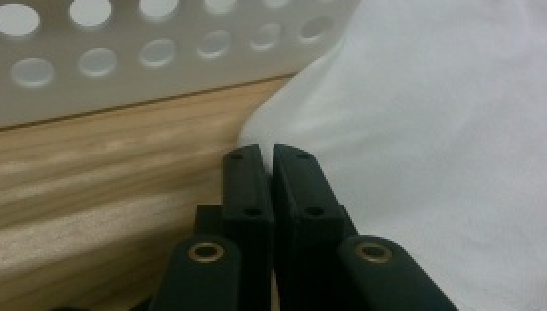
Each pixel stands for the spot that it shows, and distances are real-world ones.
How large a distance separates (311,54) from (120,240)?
77 mm

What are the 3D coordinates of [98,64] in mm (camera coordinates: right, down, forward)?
(-43, -22, 101)

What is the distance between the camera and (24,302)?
92 mm

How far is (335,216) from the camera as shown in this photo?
0.245ft

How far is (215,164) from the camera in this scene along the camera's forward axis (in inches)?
4.76

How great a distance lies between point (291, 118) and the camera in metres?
0.119

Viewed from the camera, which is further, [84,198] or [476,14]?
[476,14]

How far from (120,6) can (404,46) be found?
0.339ft

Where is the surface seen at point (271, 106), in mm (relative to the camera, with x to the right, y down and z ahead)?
(-1, -14, 123)

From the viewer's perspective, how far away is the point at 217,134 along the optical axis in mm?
126

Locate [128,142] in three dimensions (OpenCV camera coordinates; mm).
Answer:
(-41, -4, 117)

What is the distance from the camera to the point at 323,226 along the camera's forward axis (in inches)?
2.92

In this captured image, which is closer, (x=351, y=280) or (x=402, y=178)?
(x=351, y=280)

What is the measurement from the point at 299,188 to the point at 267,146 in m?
0.029

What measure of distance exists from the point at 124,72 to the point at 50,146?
30 millimetres

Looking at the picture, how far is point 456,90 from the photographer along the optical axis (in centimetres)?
14.7

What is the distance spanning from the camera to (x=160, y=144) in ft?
0.392

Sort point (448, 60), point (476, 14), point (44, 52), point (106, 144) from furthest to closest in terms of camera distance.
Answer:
point (476, 14), point (448, 60), point (106, 144), point (44, 52)

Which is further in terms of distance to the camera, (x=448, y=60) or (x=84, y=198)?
(x=448, y=60)

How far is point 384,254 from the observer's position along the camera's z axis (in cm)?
7.2

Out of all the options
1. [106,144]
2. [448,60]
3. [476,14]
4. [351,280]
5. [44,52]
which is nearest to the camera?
[351,280]

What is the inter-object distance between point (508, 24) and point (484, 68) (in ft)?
0.108

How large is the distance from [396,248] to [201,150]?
0.066m
